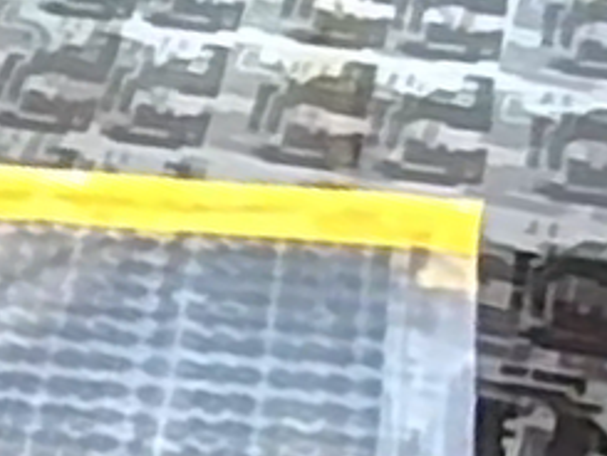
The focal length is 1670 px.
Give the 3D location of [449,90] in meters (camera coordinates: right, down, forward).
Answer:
(0.048, -0.045, 0.555)

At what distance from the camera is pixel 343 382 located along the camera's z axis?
0.470 meters

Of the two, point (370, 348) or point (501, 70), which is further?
point (501, 70)

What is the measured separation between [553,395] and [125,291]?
0.124m

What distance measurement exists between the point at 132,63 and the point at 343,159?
83mm

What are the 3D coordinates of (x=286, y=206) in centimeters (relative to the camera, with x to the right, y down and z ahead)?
(-0.5, -0.7, 51.6)

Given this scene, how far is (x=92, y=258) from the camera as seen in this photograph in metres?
0.497

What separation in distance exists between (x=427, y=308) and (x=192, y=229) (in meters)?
0.074

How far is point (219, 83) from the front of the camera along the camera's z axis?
1.827ft

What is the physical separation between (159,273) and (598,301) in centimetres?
12.6

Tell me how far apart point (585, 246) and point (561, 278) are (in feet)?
0.051

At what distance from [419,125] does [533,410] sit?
0.115 meters

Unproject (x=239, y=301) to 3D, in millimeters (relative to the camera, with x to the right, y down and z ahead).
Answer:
(-19, 21, 487)

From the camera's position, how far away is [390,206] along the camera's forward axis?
51.5cm

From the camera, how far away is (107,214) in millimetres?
512

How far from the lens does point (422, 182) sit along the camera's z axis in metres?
0.525

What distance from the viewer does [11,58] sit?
56.3 cm

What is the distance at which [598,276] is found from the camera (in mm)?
500

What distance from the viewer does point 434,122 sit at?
544 mm
